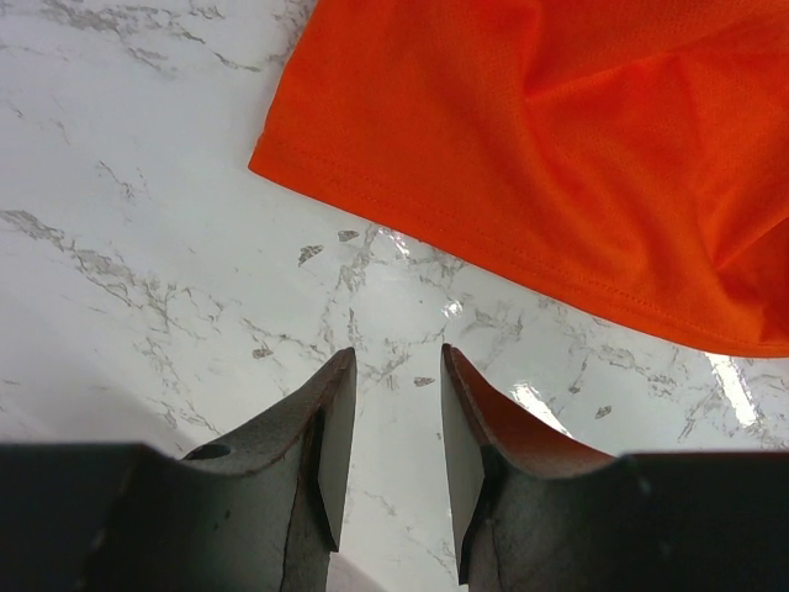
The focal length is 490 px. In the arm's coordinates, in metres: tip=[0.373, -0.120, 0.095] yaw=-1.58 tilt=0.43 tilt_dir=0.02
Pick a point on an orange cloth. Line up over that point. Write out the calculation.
Orange cloth: pixel (589, 148)
Spot straight below the gripper: (400, 259)
Offset right in the image ≈ 0.077 m
Offset up in the image ≈ 0.051 m
Image right, in the arm's axes = (cos(yaw), sin(yaw)) = (cos(-1.58), sin(-1.58)) = (-0.009, -1.000)
Image up, in the arm's axes = (-sin(yaw), cos(yaw)) = (1.000, -0.009)
Move = offset right × image right + offset up × image up = 0.077 × (-0.009, -1.000) + 0.051 × (1.000, -0.009) = (0.050, -0.077) m
New position = tip + move = (0.373, -0.120) + (0.050, -0.077) = (0.423, -0.197) m
Distance to move = √(0.050² + (-0.077)²) = 0.092 m
Lined up already (within 0.02 m)? 0.092 ≥ 0.02, so no
